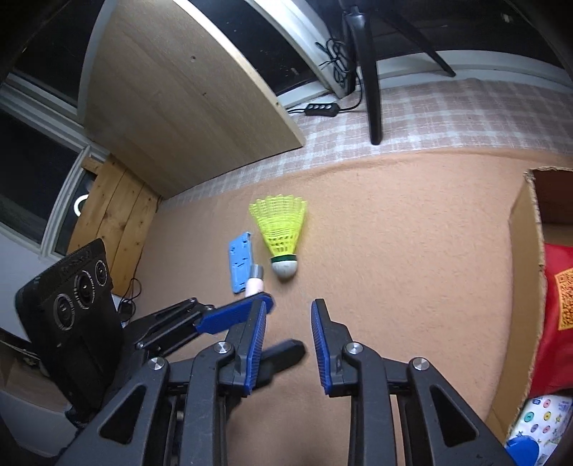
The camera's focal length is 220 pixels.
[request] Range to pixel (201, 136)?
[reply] 346 millimetres.
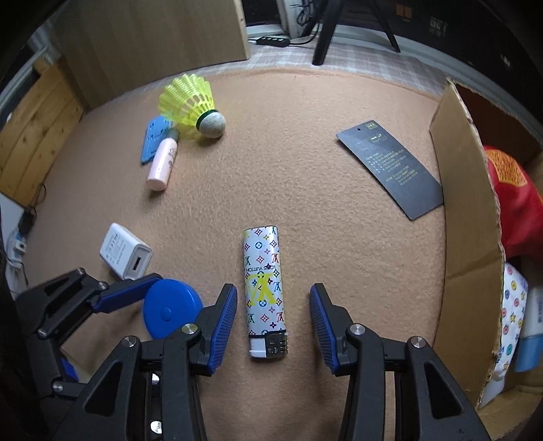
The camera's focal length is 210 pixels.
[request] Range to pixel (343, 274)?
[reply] 127 millimetres.
